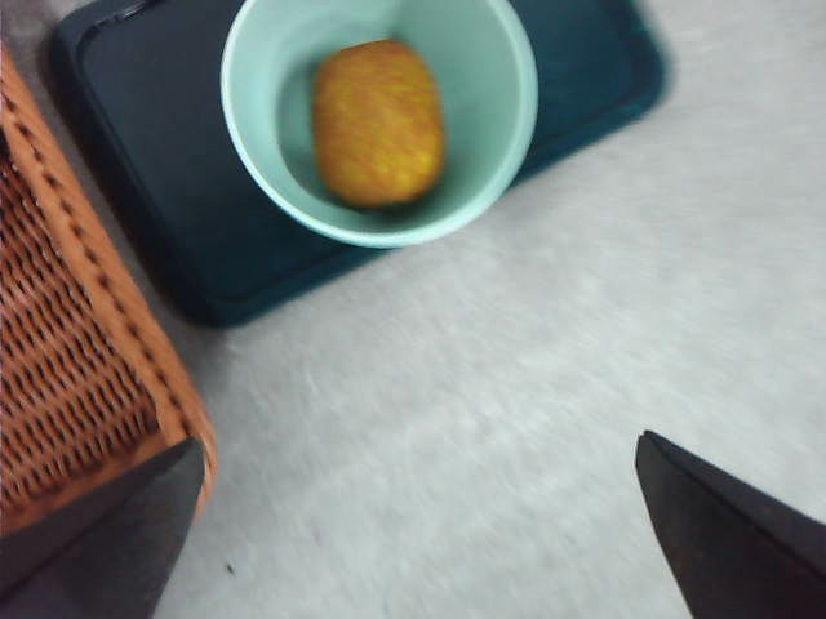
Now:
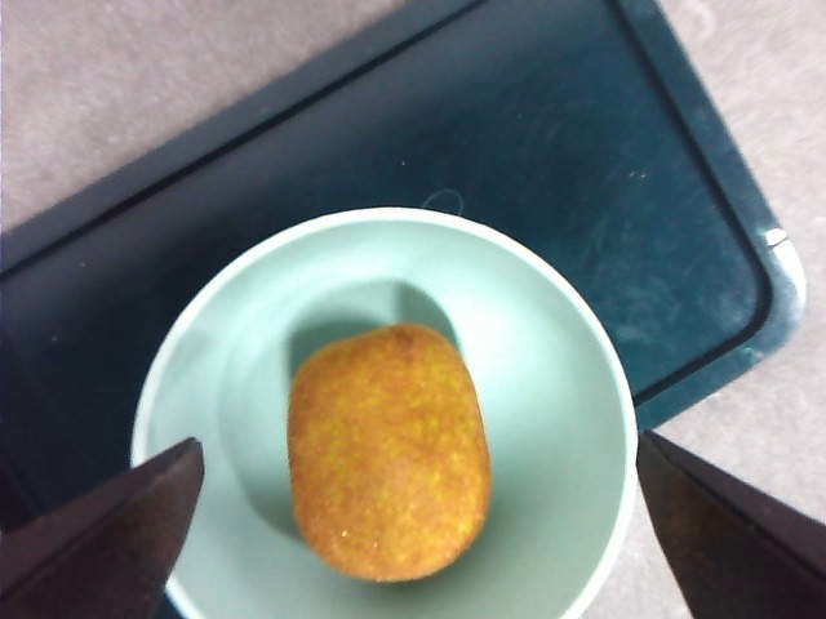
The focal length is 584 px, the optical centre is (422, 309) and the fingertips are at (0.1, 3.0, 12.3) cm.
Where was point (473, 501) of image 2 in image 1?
[432, 144]
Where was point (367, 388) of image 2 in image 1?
[365, 64]
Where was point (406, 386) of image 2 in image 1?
[391, 63]
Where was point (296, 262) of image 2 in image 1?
out of view
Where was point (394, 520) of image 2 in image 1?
[381, 142]
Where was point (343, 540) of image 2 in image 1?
[347, 154]
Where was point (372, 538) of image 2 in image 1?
[366, 153]
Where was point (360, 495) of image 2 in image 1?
[359, 124]
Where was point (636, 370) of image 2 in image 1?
[552, 119]
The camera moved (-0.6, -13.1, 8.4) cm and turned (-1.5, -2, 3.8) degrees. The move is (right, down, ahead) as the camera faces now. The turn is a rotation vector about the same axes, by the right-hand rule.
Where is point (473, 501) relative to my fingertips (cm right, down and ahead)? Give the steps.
Match in image 1: (432, 144)
Lens distortion: small
Corrected for the turn = (432, 144) rotated by (1.5, 2, -3.8) degrees = (441, 126)
Disparity in y = 126 − 501 = -375 px
Pixels from centre = 126 − 309 = -183 px
Depth = (focal length × move down − pixels from centre × move ahead) ÷ disparity = (584 × (-13.1) − (-183) × 8.4) ÷ (-375) = (-7650.4 − (-1537.2)) ÷ (-375) = -6113.2 ÷ (-375) = 16.3 cm
Right of the camera = (x − centre x) × depth ÷ focal length = (473 − 422) × 16.3 ÷ 584 = 1.4 cm
Down from the camera = (y − centre y) × depth ÷ focal length = (501 − 309) × 16.3 ÷ 584 = 5.4 cm
From the fingertips = (right, down, depth) − fingertips = (1.4, 5.4, 16.3) − (0.1, 3.0, 12.3) = (1.3, 2.4, 4.0) cm
Is that point where the fingertips would close? no
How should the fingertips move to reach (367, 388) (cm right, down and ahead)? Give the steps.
Match in image 1: (365, 64)
Lens distortion: small
Corrected for the turn = (365, 64) rotated by (1.5, 2, -3.8) degrees = (368, 50)
Disparity in y = 50 − 388 = -338 px
Pixels from centre = 50 − 309 = -259 px
Depth = (focal length × move down − pixels from centre × move ahead) ÷ disparity = (584 × (-13.1) − (-259) × 8.4) ÷ (-338) = (-7650.4 − (-2175.6)) ÷ (-338) = -5474.8 ÷ (-338) = 16.2 cm
Right of the camera = (x − centre x) × depth ÷ focal length = (367 − 422) × 16.2 ÷ 584 = -1.5 cm
Down from the camera = (y − centre y) × depth ÷ focal length = (388 − 309) × 16.2 ÷ 584 = 2.2 cm
From the fingertips = (right, down, depth) − fingertips = (-1.5, 2.2, 16.2) − (0.1, 3.0, 12.3) = (-1.6, -0.8, 3.9) cm
Is that point where the fingertips would close? no
